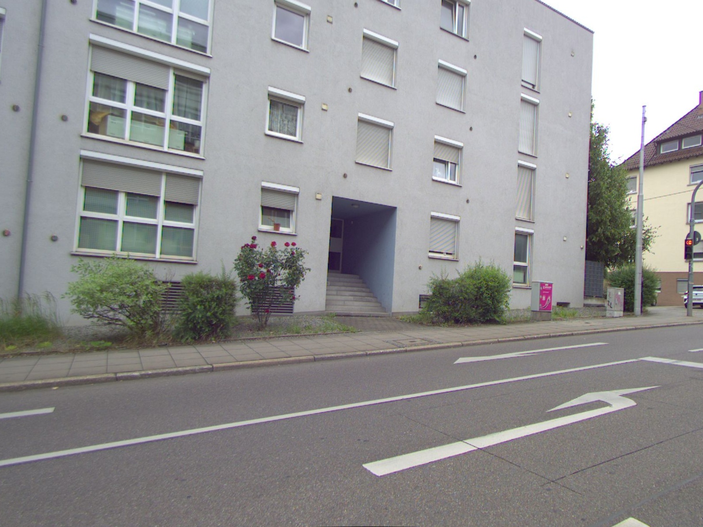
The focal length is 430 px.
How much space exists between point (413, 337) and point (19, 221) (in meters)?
9.28

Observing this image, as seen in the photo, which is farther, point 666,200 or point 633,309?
point 666,200

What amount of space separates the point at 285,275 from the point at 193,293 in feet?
7.30

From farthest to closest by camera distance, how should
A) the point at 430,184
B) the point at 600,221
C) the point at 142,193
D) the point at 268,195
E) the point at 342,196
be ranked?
1. the point at 600,221
2. the point at 430,184
3. the point at 342,196
4. the point at 268,195
5. the point at 142,193

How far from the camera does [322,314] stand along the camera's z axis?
43.0ft

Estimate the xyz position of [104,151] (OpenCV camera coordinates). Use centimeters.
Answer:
(-603, -262, 1089)

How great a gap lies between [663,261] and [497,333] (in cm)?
3185

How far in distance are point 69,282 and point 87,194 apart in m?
3.17

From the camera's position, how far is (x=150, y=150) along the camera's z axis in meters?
11.4

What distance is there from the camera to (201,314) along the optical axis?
9445mm

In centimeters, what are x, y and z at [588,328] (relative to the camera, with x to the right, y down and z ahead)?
(704, 184, 1252)

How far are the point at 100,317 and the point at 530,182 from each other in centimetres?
1653

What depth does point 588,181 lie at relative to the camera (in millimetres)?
21324

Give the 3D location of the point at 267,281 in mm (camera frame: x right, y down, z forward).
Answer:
(-2098, 433, 11033)

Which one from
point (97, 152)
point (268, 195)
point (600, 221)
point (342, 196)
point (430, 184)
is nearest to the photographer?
point (97, 152)

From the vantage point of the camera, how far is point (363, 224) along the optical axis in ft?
55.3

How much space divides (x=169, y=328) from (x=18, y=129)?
5.64 m

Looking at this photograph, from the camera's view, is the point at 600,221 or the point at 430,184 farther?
the point at 600,221

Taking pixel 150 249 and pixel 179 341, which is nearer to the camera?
pixel 179 341

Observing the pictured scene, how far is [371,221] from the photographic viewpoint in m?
16.3

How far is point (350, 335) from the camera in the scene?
33.4ft

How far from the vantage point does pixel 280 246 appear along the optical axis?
1302 centimetres

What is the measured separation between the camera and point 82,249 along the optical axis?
1084 cm
